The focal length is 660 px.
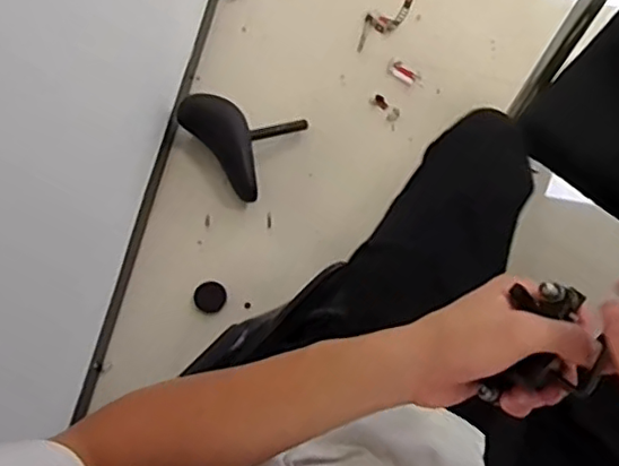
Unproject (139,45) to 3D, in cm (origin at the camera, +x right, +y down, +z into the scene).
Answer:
(-26.8, -29.5, 104.8)

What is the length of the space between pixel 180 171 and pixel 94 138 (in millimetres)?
234

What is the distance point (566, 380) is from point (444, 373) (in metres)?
0.077

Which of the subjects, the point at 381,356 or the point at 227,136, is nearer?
the point at 381,356

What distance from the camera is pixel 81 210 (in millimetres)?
1075

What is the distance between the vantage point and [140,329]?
3.772 ft

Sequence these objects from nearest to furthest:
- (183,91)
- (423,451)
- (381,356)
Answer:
(381,356), (423,451), (183,91)

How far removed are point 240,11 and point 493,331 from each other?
47.66 inches

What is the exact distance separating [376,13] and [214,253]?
0.643 metres

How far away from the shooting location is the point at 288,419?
412 mm

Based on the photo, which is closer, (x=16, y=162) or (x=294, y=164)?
(x=16, y=162)

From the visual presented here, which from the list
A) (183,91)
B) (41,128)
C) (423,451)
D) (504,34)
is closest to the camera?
(423,451)

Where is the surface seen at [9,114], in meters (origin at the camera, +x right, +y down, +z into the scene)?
(-0.432, -0.170, 0.957)

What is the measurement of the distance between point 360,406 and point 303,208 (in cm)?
83.1

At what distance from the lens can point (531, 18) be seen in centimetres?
144.6

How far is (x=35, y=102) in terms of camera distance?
0.975 meters

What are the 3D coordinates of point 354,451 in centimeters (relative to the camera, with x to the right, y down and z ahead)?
(3.2, 15.8, 48.1)

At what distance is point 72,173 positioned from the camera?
1056 millimetres

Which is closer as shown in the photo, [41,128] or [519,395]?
[519,395]

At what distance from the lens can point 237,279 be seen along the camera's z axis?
3.866ft

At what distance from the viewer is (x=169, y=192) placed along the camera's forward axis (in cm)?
124.3

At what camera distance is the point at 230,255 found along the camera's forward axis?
3.931 feet

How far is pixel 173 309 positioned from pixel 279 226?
0.786 feet
